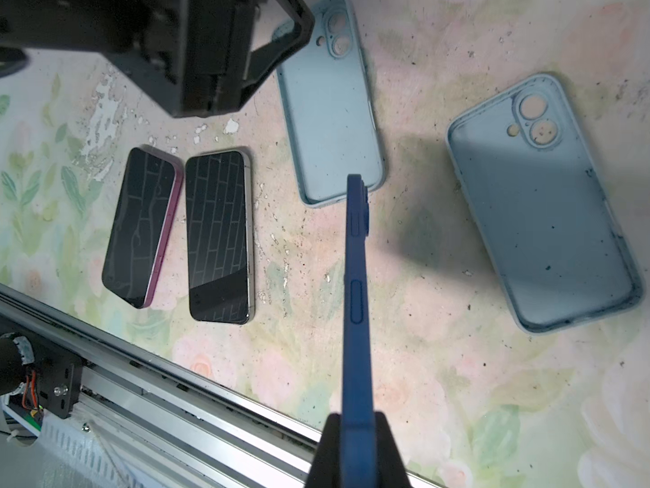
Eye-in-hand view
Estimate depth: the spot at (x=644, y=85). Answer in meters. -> About 0.174 meters
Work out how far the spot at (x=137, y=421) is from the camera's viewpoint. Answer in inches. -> About 13.6 inches
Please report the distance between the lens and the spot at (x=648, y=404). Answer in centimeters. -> About 16.8 centimeters
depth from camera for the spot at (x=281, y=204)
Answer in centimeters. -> About 27.6 centimeters
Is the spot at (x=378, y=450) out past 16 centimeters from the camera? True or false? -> False
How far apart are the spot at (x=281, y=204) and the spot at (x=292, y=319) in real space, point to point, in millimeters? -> About 96 millimeters
